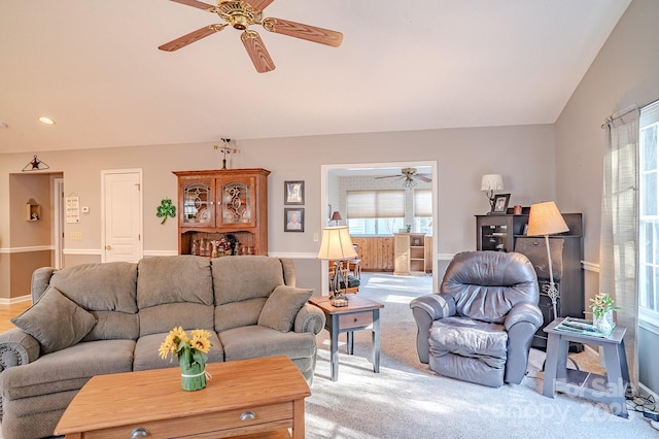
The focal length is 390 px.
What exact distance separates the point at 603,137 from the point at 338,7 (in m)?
2.65

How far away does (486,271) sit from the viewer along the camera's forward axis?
364cm

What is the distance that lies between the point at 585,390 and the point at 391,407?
138 centimetres

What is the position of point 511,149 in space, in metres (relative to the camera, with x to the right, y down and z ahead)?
(2.33, -0.89, 4.96)

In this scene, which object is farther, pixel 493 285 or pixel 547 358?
pixel 493 285

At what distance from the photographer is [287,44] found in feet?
12.3

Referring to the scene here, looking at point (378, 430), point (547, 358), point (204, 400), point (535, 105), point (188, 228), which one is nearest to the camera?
point (204, 400)

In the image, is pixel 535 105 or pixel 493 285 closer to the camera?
pixel 493 285

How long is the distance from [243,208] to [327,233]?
2317 mm

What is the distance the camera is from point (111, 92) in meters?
4.64

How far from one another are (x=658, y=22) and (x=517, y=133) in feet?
7.48

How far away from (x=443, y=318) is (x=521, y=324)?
2.17ft

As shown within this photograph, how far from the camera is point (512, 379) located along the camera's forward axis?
300cm

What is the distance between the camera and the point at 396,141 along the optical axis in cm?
528

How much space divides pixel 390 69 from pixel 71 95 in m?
3.85

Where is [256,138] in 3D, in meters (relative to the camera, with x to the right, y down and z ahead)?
(-1.06, -1.18, 5.62)

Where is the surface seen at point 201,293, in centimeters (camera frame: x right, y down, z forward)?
(-110, 63, 331)

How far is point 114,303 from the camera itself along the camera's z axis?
3109mm

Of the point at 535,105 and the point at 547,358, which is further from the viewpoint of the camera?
the point at 535,105

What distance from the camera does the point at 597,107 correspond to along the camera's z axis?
3662 mm

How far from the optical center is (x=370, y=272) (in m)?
9.71

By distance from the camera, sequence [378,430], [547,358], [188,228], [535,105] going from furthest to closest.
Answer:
[188,228] → [535,105] → [547,358] → [378,430]

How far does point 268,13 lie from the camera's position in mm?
3389
